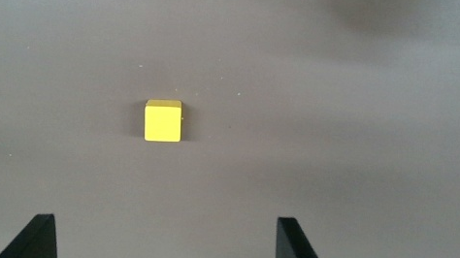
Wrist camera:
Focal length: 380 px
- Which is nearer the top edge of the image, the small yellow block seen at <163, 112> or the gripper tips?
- the small yellow block seen at <163, 112>
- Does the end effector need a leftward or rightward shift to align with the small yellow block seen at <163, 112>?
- left
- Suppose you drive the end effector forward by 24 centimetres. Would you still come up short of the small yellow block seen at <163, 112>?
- yes
